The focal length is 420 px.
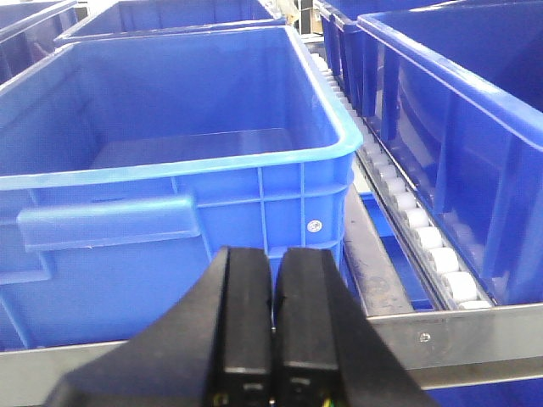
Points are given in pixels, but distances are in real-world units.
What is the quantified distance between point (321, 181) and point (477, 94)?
0.16 metres

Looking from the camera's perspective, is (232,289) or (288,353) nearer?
(288,353)

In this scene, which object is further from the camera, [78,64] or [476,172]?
[78,64]

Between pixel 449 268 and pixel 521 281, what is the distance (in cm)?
8.6

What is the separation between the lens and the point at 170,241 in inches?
10.70

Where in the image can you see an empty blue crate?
(170, 161)

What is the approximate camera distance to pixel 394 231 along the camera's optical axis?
1.643 feet

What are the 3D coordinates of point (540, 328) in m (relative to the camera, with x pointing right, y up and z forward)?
(0.219, -0.113, 0.331)

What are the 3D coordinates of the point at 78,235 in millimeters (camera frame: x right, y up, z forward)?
(-115, -32, 265)

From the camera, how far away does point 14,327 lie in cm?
31.5

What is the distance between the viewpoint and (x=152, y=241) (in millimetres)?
270

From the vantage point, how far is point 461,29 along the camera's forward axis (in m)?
0.66

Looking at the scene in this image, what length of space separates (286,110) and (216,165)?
42.1 centimetres

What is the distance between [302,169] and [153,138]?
47.3 cm

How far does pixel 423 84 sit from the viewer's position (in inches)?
17.68

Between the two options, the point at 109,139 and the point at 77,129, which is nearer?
the point at 77,129

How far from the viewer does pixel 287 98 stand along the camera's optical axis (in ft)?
2.09

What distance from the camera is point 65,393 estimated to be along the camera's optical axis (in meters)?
0.06

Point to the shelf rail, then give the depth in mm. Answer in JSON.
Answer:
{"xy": [459, 334], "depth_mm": 320}
